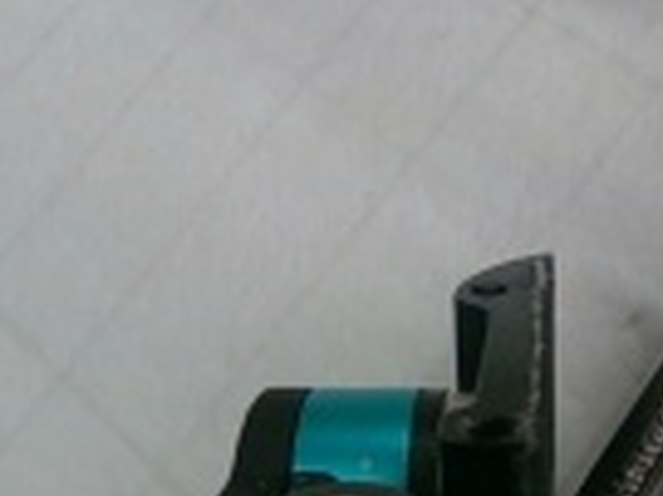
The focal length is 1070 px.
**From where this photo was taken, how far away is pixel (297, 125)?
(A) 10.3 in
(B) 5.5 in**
B

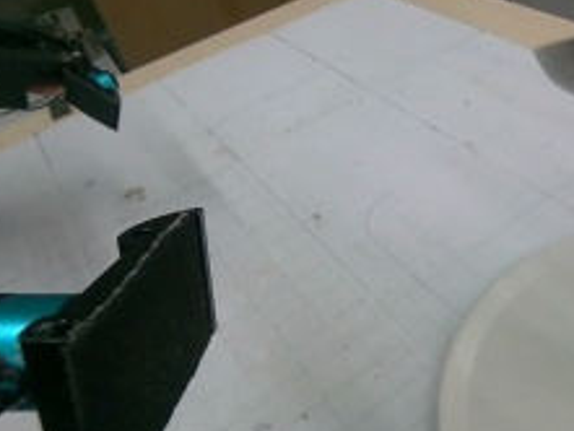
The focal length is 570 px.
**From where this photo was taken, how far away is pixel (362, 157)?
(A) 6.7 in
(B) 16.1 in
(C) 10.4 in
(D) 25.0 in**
B

